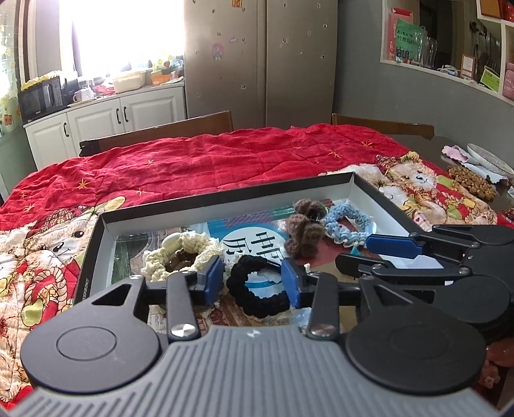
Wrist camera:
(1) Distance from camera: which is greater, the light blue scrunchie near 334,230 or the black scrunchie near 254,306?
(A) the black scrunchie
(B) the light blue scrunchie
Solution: B
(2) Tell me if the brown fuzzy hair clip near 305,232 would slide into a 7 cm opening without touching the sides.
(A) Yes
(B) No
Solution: A
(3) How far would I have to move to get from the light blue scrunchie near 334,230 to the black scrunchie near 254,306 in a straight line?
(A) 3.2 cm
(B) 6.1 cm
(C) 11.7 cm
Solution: C
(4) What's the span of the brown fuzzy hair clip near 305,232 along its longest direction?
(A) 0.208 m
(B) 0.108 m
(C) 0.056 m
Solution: C
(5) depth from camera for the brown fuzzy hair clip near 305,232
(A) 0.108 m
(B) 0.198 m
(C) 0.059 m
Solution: B
